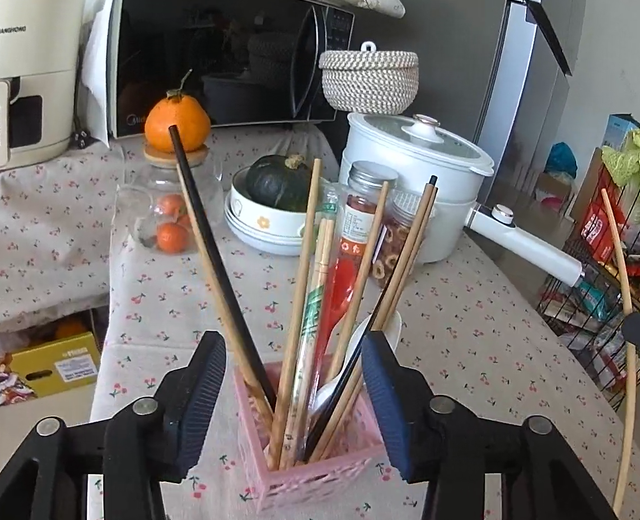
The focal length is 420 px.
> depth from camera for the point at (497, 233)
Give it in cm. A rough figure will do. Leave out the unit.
47
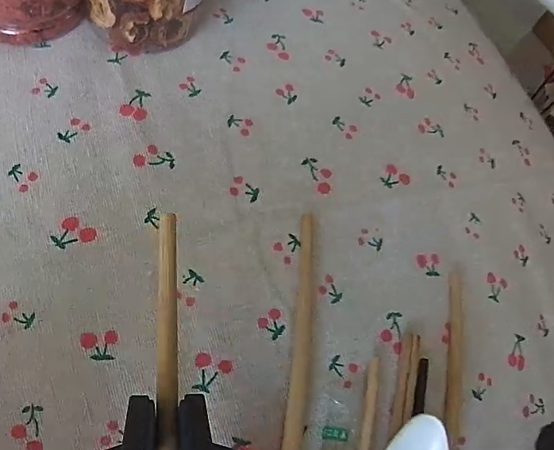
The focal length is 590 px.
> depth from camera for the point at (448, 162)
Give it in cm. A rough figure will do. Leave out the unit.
25
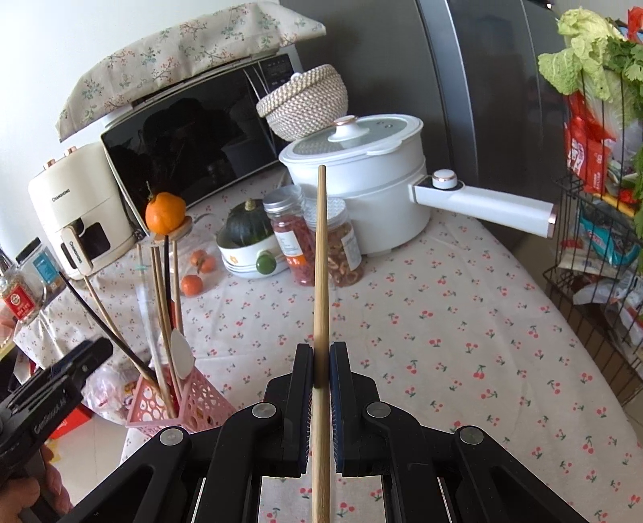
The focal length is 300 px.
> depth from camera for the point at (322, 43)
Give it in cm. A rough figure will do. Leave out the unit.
65
